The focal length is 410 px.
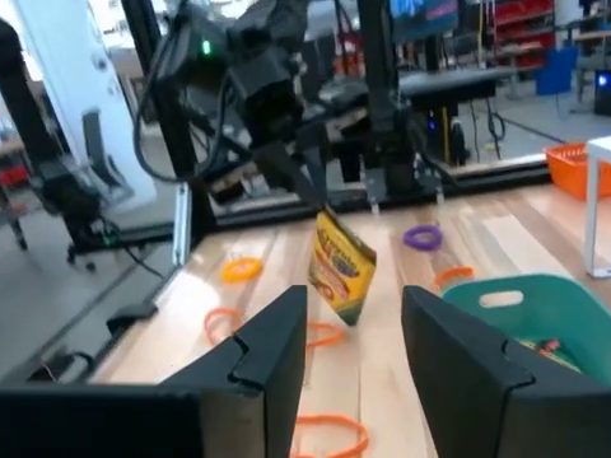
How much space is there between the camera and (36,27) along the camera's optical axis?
10.610 ft

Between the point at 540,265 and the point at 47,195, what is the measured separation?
77.5 cm

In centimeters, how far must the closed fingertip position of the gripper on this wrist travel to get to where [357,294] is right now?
26.3

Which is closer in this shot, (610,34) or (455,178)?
(455,178)

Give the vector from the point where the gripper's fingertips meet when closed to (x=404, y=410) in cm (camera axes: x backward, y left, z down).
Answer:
(-19.4, -6.0, 11.5)

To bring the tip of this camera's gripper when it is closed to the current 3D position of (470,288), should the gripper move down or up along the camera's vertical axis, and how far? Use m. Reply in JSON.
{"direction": "down", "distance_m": 0.028}

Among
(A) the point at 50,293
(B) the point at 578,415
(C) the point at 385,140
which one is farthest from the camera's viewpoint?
(A) the point at 50,293

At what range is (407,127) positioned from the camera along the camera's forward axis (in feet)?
2.105

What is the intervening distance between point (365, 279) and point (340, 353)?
0.076 meters

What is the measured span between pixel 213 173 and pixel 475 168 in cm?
53.5

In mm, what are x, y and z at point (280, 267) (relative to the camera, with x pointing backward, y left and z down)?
(-575, 34, 54)

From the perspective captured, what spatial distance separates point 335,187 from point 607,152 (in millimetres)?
497

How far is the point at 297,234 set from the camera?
676 millimetres

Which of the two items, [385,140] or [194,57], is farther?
[385,140]

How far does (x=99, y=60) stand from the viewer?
3.490 meters

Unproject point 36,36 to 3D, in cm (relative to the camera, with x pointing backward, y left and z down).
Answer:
(-323.9, 207.1, -148.5)

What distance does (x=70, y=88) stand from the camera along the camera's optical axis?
3403mm

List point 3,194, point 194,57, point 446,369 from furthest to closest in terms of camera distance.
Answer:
point 3,194 > point 194,57 > point 446,369

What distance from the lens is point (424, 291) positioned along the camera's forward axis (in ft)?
0.321

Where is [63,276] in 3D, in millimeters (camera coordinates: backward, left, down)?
(-2921, 1689, 334)

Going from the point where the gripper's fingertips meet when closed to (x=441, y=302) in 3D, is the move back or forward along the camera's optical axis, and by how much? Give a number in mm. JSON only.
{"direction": "back", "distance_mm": 17}

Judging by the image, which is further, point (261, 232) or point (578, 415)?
point (261, 232)

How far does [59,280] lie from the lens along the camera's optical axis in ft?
9.445

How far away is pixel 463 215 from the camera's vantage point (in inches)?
24.02

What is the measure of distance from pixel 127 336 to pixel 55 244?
3.728 meters

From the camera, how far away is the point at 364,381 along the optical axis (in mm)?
339

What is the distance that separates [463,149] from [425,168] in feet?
3.573
